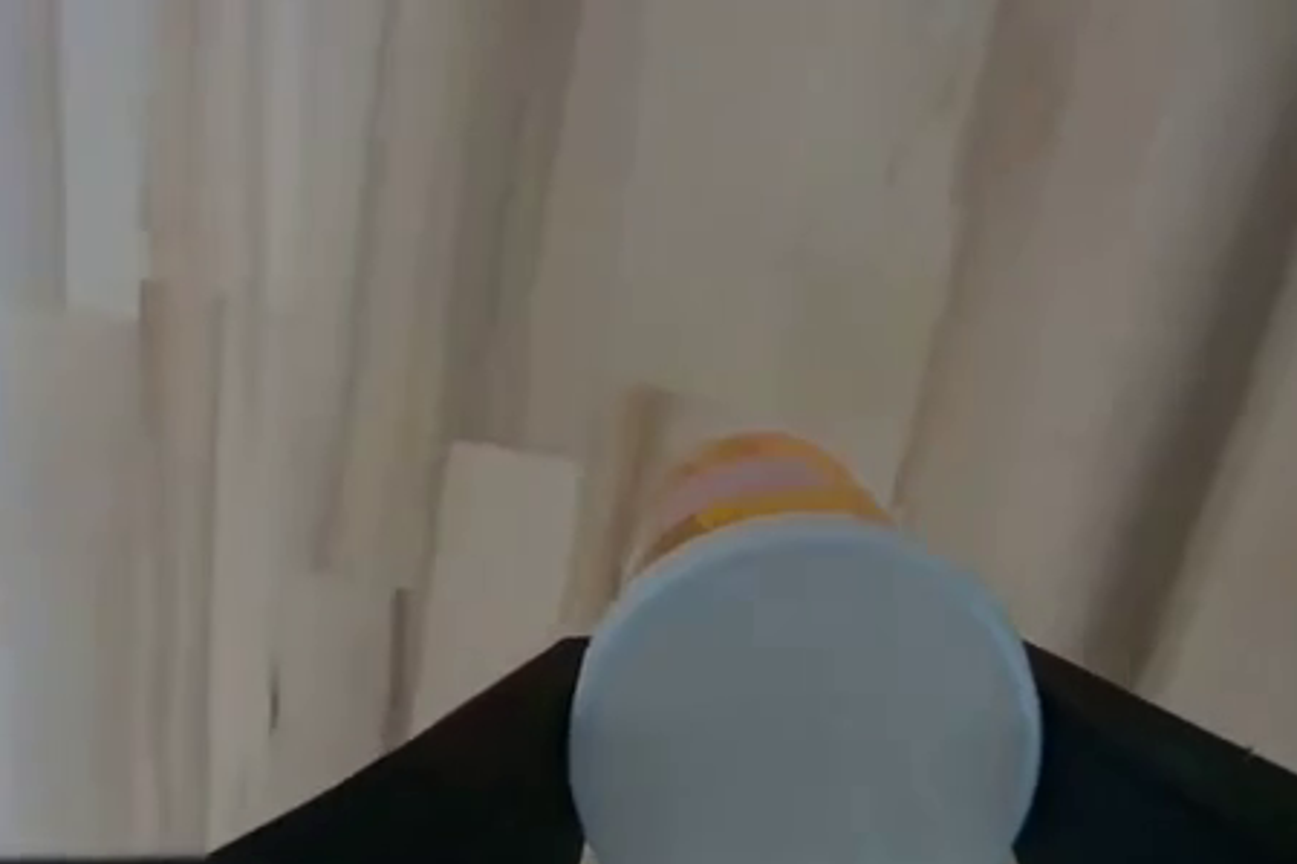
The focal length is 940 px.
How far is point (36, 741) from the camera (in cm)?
31.6
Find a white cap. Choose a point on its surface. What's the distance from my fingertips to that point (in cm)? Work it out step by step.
Where the fingertips would meet: pixel (806, 692), depth ~ 11.0 cm
White cap: pixel (807, 709), depth ~ 8.7 cm
Forward = object depth - fingertip depth = 8.7 - 11.0 = -2.3 cm
Right of the fingertips ~ -0.2 cm
Down from the fingertips ~ -0.2 cm
Distance = sqrt(forward**2 + right**2 + down**2) = sqrt((-2.3)**2 + (-0.2)**2 + (-0.2)**2) = 2.3 cm
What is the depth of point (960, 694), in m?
0.087
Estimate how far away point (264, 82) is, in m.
0.258
